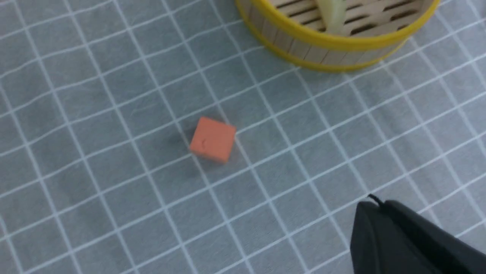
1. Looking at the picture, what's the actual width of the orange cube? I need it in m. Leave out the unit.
0.039
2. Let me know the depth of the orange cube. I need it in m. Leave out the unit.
0.329
